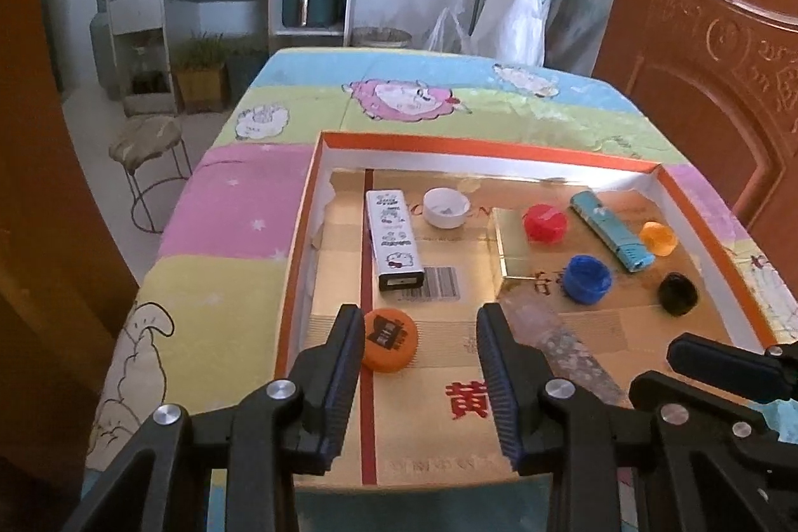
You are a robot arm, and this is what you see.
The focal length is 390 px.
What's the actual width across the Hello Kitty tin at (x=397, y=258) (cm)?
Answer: The Hello Kitty tin at (x=397, y=258) measures 2.4 centimetres across.
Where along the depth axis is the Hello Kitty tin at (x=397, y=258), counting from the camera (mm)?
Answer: The camera is separated from the Hello Kitty tin at (x=397, y=258) by 211 millimetres.
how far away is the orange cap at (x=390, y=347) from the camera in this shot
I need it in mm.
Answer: Measured from the camera, the orange cap at (x=390, y=347) is 170 millimetres away.
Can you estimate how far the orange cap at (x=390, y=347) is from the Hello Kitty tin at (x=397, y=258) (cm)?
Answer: The 3D distance between the Hello Kitty tin at (x=397, y=258) and the orange cap at (x=390, y=347) comes to 5.5 centimetres.
